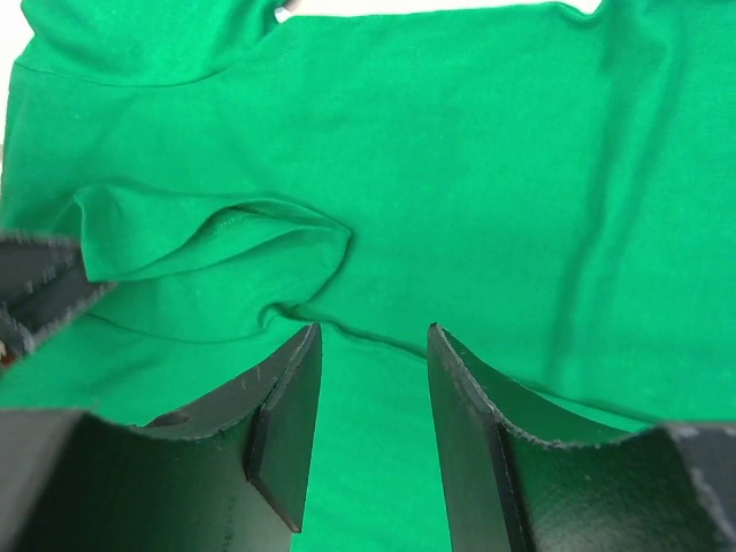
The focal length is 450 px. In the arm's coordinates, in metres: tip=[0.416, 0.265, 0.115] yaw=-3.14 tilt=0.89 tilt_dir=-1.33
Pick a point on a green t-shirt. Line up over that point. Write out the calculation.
Green t-shirt: at (504, 175)
Where the gripper would land: (426, 312)
Gap right in the image: about 0.040 m
Gap up in the image: about 0.069 m
Image right, in the arm's axes = (cos(yaw), sin(yaw)) = (cos(-3.14), sin(-3.14)) = (-1.000, -0.002)
Image up, in the arm's axes = (-sin(yaw), cos(yaw)) = (0.002, -1.000)
Move = gap right * image right + gap up * image up = 0.040 * (-1.000, -0.002) + 0.069 * (0.002, -1.000) = (-0.040, -0.069) m
Target = tip + move = (0.416, 0.265) + (-0.040, -0.069) = (0.376, 0.196) m
Distance to move = sqrt((-0.040)^2 + (-0.069)^2) = 0.080 m
Lined up to begin with (within 0.02 m)? 0.080 >= 0.02, so no
